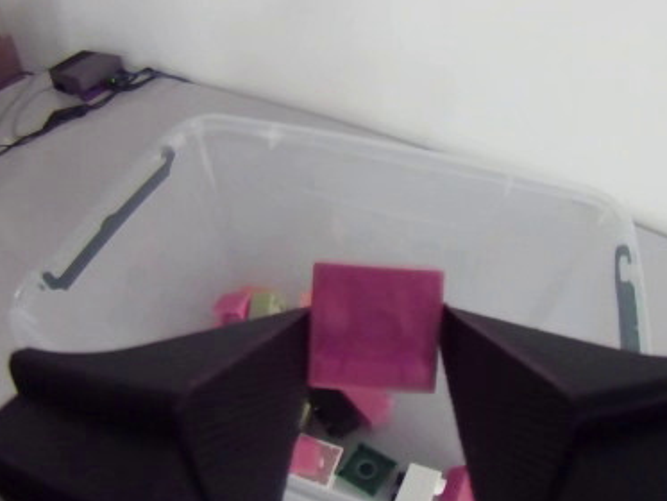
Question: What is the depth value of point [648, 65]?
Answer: 28.7 cm

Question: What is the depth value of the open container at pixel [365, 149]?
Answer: 22.5 cm

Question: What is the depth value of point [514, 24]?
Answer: 34.9 cm

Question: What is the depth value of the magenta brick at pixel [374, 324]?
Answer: 12.1 cm

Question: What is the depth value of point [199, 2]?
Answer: 57.0 cm

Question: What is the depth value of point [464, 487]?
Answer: 22.1 cm

